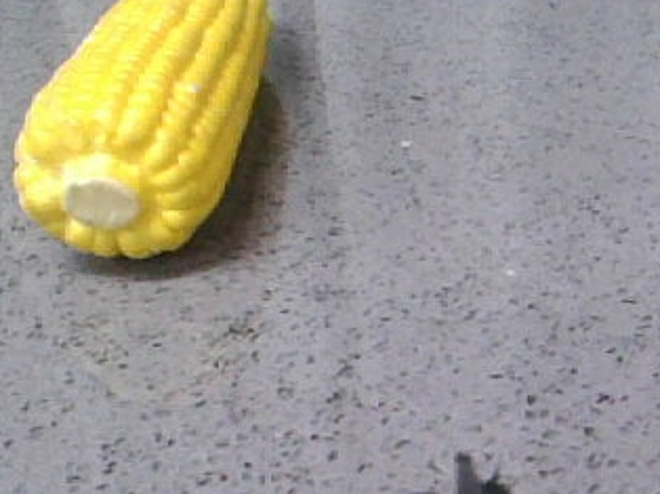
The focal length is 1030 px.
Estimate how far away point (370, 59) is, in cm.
38.1
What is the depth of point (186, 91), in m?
0.26
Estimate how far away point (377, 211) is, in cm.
28.7
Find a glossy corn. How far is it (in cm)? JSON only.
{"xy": [150, 101], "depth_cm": 25.0}
